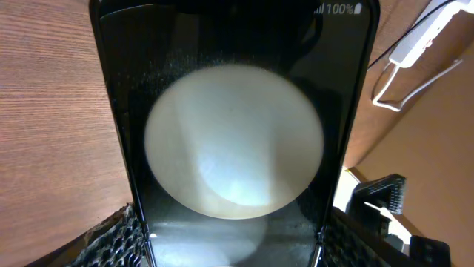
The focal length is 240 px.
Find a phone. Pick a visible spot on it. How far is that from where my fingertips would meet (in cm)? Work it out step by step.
Where the fingertips would meet: at (235, 219), depth ≈ 9.5 cm
Phone: at (301, 38), depth ≈ 6.4 cm
Ahead = object depth − fingertip depth = 6.4 − 9.5 = -3.1 cm
Right of the fingertips ≈ 1.8 cm
Down from the fingertips ≈ -5.9 cm
Total distance = √(ahead² + right² + down²) = √((-3.1)² + 1.8² + (-5.9)²) = 6.9 cm
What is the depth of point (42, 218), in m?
0.24
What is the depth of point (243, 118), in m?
0.07
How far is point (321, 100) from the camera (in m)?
0.07
